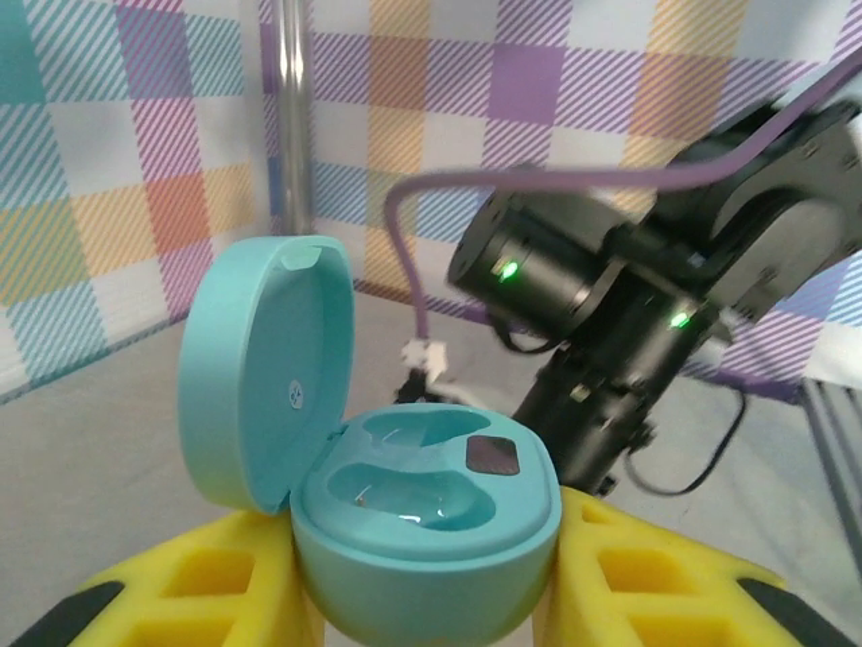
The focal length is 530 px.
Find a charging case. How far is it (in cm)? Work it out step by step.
Pixel: (423, 508)
Opposite edges: (196, 296), (525, 619)
Span in pixels = sqrt((525 - 196)^2 + (619 - 296)^2) = 461 px
True span ≈ 5.8 cm
Depth = focal length * true span / span in pixels = 530 * 5.8 / 461 = 6.7 cm
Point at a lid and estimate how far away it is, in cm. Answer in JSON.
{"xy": [267, 337], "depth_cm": 7.7}
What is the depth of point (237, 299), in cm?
6.0
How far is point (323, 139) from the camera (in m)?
0.795
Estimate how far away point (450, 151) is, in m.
0.723
